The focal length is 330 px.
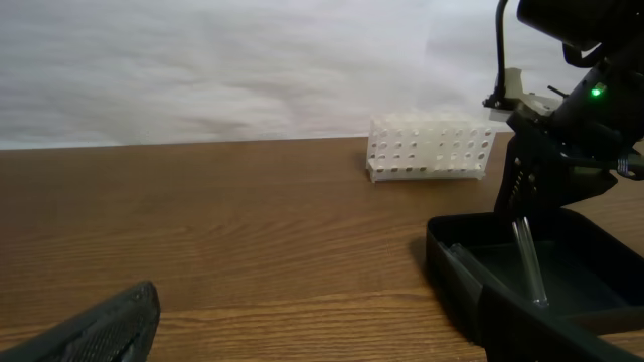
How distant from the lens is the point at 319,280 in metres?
0.332

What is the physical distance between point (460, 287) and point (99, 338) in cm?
28.2

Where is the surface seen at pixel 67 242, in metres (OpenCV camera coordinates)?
(-0.287, 0.071, 0.376)

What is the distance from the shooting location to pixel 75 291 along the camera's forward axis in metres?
0.315

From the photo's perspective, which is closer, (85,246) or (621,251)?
(621,251)

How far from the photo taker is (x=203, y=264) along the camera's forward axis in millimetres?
347

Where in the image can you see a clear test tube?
(528, 262)

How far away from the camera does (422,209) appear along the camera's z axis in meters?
0.440

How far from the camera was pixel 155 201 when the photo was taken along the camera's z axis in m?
0.450

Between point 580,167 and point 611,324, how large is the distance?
14.2cm

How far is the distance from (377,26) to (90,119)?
529mm

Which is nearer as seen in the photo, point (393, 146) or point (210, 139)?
point (393, 146)

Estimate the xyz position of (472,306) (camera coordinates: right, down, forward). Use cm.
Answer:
(13.0, 10.3, 26.8)

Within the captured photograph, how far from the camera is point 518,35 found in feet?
1.936

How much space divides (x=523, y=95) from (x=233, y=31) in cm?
43.0

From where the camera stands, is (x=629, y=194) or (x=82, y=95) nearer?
(x=629, y=194)

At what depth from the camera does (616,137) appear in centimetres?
22.9

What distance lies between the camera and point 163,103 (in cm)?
57.4
